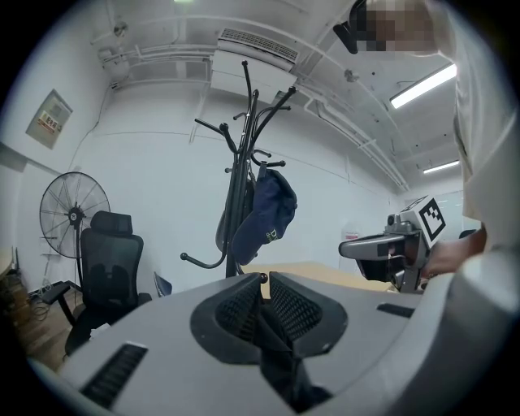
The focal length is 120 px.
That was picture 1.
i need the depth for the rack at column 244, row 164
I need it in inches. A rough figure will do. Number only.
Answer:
14
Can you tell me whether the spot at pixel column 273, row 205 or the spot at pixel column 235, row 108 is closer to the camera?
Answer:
spot at pixel column 273, row 205
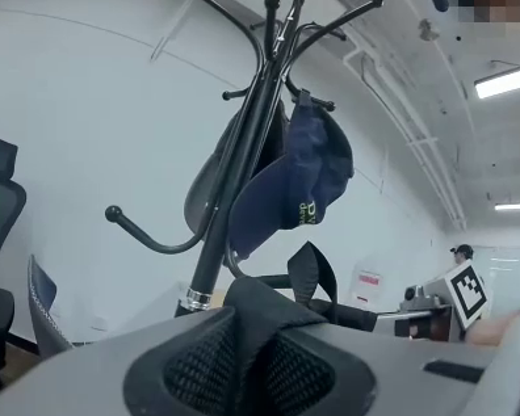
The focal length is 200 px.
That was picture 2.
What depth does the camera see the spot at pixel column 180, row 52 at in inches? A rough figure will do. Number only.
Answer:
43
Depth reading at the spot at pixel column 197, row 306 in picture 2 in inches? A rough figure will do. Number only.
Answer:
9
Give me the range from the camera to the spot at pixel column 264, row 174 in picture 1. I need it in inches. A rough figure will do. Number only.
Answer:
13
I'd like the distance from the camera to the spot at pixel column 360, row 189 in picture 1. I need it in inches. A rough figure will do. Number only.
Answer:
79
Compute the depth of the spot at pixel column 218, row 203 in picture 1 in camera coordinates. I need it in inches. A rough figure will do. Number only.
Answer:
47
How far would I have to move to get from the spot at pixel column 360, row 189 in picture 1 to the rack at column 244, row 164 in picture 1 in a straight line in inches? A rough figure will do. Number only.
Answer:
103
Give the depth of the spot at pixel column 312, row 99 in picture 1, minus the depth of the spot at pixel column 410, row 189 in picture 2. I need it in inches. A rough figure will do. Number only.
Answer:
-56
